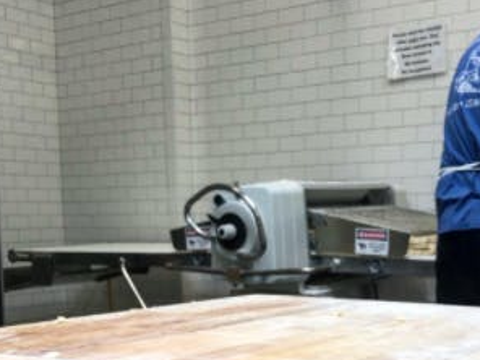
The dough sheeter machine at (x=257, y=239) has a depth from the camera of 3.79 meters.
